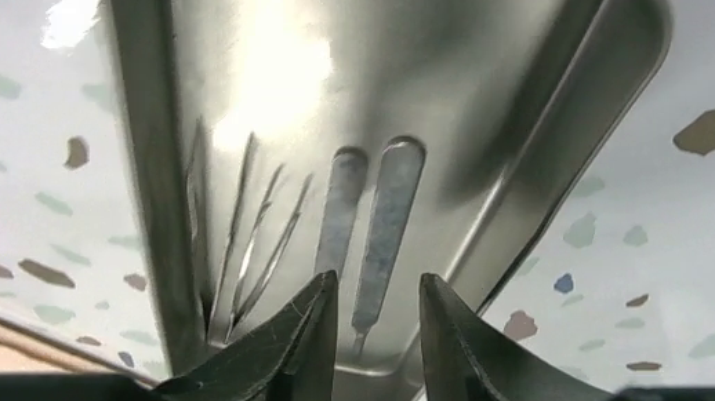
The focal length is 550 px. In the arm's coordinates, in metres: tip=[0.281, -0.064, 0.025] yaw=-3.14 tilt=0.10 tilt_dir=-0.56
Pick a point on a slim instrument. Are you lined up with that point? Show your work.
Slim instrument: pixel (388, 212)
Where the gripper would land: (383, 229)
Error right in the image ≈ 0.001 m
Error up in the image ≈ 0.008 m
Image right, in the arm's axes = (cos(yaw), sin(yaw)) = (cos(-3.14), sin(-3.14)) = (-1.000, -0.002)
Image up, in the arm's axes = (-sin(yaw), cos(yaw)) = (0.002, -1.000)
Move = error right × image right + error up × image up = 0.001 × (-1.000, -0.002) + 0.008 × (0.002, -1.000) = (-0.001, -0.008) m
New position = tip + move = (0.281, -0.064) + (-0.001, -0.008) = (0.280, -0.072) m
Length of the move = √((-0.001)² + (-0.008)²) = 0.008 m
Lined up (within 0.02 m)? 0.008 < 0.02, so yes
